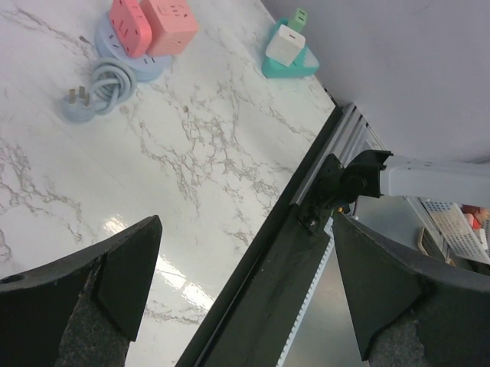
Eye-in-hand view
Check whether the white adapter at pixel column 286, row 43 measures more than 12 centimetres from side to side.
no
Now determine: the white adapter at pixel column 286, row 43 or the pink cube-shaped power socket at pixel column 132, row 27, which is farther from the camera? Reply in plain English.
Of the white adapter at pixel column 286, row 43 and the pink cube-shaped power socket at pixel column 132, row 27, the more distant from the viewpoint is the white adapter.
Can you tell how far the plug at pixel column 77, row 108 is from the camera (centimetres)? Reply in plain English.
From the viewpoint of this photo, the plug at pixel column 77, row 108 is 35.8 centimetres away.
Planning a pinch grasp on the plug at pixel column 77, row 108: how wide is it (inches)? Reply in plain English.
The plug at pixel column 77, row 108 is roughly 1.3 inches across.
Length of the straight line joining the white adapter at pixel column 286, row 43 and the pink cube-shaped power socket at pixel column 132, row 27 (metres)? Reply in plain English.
The real-world distance between the white adapter at pixel column 286, row 43 and the pink cube-shaped power socket at pixel column 132, row 27 is approximately 0.292 metres.
